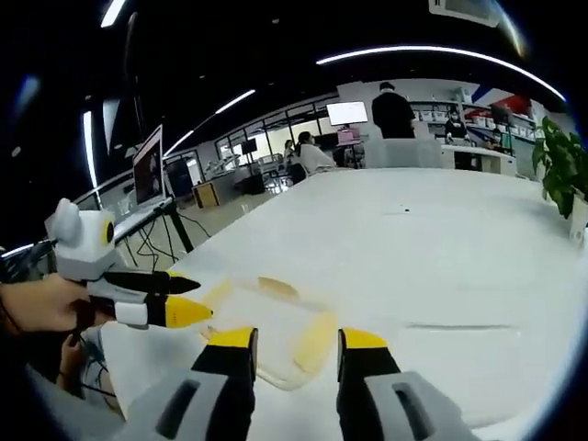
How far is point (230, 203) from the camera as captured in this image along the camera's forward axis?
4.44 metres

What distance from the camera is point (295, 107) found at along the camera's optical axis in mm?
4788

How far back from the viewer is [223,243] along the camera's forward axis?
461 mm

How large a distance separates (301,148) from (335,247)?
235.3cm

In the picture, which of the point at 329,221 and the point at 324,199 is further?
the point at 324,199

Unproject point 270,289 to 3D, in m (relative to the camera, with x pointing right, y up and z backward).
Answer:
(-0.034, -0.072, -0.251)

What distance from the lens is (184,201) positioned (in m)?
5.18

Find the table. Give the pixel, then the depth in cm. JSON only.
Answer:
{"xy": [441, 265], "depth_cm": 21.2}

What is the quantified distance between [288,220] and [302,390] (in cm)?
41.6

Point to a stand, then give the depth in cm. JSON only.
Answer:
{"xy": [177, 226], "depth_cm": 66.4}

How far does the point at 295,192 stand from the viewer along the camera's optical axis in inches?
30.38

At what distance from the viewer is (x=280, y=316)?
0.22 metres

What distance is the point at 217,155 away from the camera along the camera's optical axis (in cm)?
568.4

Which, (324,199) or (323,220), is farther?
(324,199)

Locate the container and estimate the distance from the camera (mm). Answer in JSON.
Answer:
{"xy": [271, 325], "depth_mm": 206}

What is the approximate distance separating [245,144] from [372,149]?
4172 mm

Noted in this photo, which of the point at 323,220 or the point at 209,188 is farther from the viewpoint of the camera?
the point at 209,188

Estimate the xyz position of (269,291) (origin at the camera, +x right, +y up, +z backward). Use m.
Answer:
(-0.036, -0.077, -0.258)

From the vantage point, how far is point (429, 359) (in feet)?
0.38

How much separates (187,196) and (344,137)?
485.7 cm
